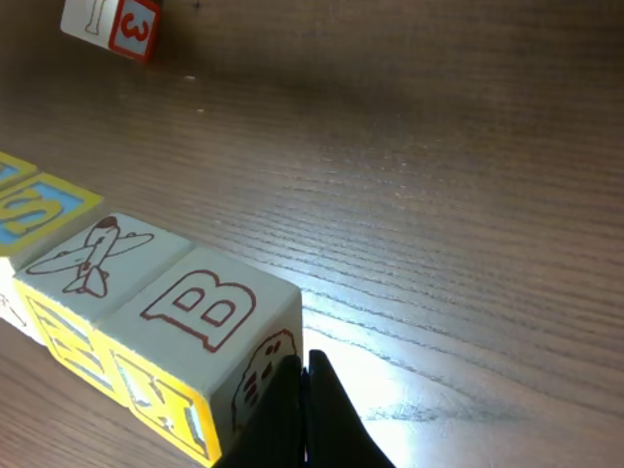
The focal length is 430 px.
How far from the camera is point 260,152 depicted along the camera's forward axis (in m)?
0.21

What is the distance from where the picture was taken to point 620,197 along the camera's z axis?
175mm

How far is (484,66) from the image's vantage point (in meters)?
0.18

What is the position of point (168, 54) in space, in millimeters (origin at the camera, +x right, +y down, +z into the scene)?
(-76, -95, 222)

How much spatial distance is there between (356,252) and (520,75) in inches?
4.03

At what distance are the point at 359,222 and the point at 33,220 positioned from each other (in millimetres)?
137

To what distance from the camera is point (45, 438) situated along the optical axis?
29.0 cm

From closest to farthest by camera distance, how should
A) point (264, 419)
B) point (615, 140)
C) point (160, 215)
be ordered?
point (264, 419) → point (615, 140) → point (160, 215)

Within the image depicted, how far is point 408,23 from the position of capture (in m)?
0.19

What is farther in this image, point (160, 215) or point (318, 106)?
point (160, 215)

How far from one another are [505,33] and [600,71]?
0.04 meters

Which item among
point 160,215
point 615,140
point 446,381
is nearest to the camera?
point 615,140

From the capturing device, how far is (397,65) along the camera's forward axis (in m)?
0.19

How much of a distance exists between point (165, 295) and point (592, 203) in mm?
172

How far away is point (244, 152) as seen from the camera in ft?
0.71

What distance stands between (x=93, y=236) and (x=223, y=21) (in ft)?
0.49

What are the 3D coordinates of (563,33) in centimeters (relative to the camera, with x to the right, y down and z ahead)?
(10.0, -8.0, 17.2)

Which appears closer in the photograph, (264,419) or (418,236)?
(264,419)

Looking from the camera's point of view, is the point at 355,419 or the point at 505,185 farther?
the point at 505,185

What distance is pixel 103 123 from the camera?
0.785 feet

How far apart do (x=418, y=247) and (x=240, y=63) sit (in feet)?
0.41

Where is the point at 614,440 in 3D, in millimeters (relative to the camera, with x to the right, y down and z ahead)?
(130, 89, 189)

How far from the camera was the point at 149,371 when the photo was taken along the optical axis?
0.262 feet
